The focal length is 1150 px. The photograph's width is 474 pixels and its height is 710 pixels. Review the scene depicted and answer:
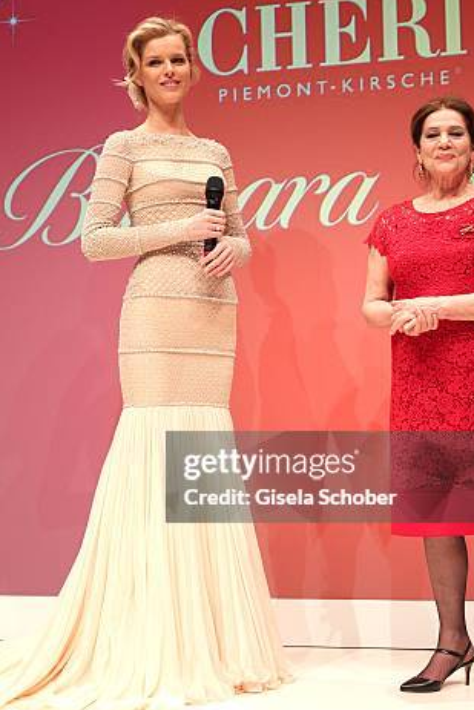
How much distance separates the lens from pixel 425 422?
124 inches

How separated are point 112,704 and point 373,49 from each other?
2.30 meters

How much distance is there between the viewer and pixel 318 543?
3.90 metres

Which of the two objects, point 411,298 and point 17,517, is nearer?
point 411,298

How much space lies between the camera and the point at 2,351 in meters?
4.18

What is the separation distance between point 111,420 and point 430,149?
1.54 meters

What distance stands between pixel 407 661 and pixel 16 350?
1.75m

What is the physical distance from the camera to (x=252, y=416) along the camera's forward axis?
3.96 meters

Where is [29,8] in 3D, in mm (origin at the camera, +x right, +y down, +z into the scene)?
(-764, -1279, 4206)

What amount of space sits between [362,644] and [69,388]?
134 cm

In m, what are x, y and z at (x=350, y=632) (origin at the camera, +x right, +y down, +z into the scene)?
(0.37, 0.91, 3.81)

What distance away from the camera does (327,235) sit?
3.93 metres

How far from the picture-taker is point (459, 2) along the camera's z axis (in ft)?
12.5

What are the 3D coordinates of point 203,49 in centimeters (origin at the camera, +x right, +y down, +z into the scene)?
(-12, -108, 404)

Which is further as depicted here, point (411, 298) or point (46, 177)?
point (46, 177)

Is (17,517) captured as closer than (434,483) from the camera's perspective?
No

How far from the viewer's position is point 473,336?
3.13 meters

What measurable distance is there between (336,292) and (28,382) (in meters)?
1.16

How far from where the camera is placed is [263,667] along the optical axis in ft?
10.2

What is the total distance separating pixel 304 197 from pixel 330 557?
4.04ft

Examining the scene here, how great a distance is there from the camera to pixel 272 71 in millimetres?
3980
